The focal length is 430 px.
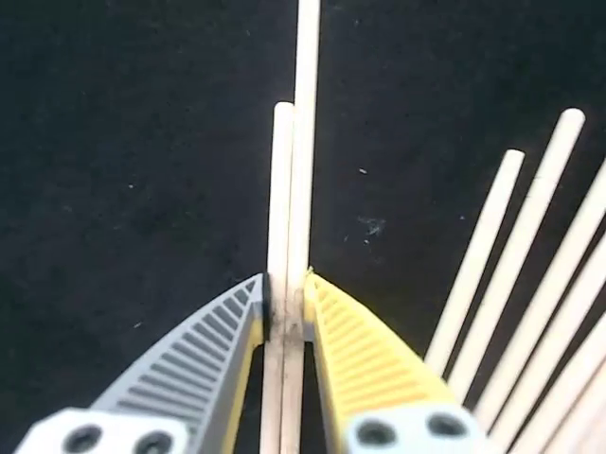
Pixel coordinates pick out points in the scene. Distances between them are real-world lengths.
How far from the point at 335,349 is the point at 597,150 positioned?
0.350 feet

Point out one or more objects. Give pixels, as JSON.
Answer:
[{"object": "black table", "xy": [142, 142]}]

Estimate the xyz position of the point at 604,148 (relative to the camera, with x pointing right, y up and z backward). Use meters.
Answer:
(0.098, 0.023, -0.135)

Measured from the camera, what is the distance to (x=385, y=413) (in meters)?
0.08

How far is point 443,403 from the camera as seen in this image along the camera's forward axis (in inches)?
3.16

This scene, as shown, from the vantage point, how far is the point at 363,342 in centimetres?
10.0

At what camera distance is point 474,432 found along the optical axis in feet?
0.24

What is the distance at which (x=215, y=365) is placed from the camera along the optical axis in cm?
9.4

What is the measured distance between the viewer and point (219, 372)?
92 millimetres

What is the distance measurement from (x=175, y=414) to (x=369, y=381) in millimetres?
38

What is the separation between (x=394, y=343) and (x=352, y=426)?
0.03m

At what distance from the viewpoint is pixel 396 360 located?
0.307 ft

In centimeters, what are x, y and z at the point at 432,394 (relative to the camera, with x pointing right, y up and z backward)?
(2.7, -3.4, -8.4)

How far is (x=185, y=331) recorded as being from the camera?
0.336ft
